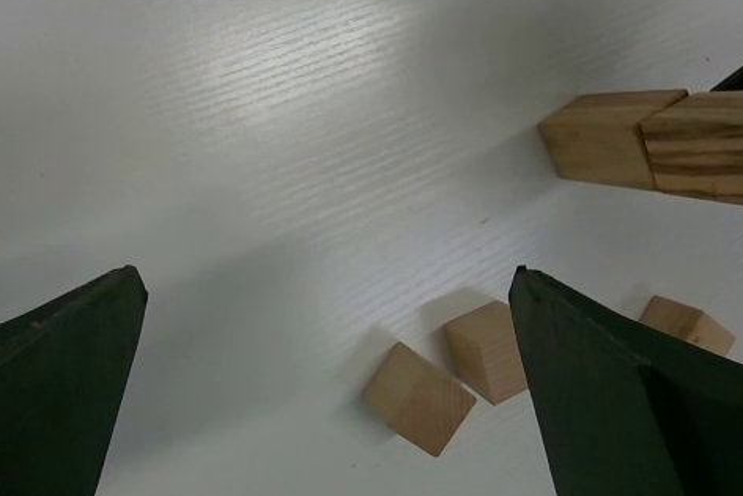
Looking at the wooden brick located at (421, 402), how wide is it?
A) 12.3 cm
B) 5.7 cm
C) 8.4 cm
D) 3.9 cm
D) 3.9 cm
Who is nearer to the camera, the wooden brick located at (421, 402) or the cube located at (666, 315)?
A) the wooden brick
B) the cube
A) the wooden brick
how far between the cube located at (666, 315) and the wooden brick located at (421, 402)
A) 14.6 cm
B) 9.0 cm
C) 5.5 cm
A) 14.6 cm
